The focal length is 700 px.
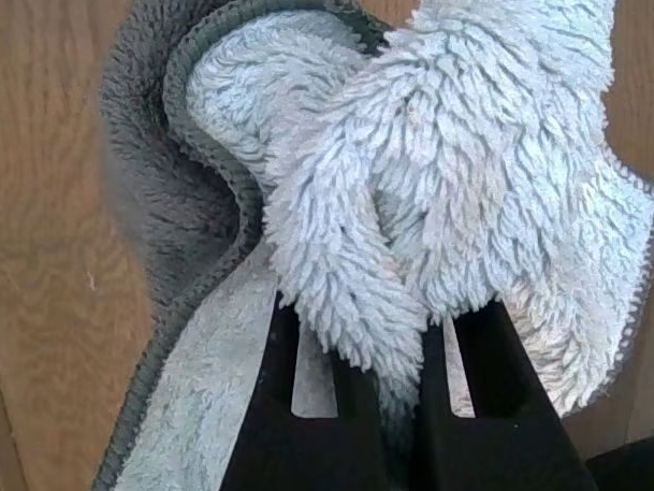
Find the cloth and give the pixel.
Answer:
(422, 163)

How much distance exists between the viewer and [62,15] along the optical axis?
16.79 inches

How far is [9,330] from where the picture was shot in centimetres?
52.1

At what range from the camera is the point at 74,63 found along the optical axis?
0.439 metres

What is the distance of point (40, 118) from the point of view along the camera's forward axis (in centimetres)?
45.3

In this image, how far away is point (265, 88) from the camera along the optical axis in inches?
4.98

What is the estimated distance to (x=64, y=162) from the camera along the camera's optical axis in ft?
1.531

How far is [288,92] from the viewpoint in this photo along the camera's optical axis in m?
0.126

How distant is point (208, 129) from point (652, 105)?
41.3 centimetres

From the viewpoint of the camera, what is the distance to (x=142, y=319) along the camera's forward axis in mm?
520

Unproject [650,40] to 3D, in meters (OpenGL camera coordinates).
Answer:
(0.204, 0.130, -0.443)

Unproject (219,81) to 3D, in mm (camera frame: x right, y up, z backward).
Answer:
(-20, 30, -128)
